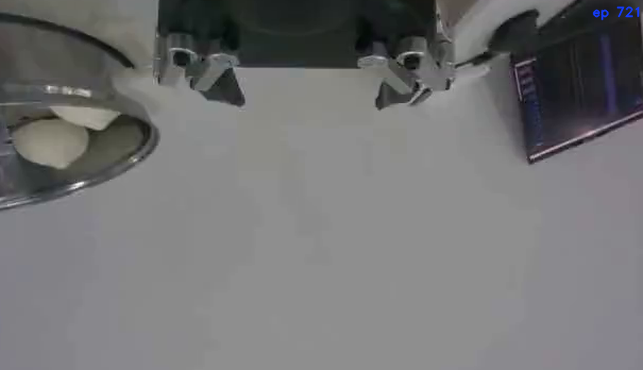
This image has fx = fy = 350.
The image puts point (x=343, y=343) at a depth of 688mm.
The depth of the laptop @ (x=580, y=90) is 832mm.
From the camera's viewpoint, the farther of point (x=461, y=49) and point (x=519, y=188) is point (x=519, y=188).
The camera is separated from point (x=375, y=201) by 746mm.
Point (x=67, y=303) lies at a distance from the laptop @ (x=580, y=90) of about 1166mm.
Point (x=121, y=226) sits 637mm from the camera.
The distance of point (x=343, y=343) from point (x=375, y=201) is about 294mm.
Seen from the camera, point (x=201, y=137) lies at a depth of 697mm.
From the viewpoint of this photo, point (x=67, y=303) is 598mm away.
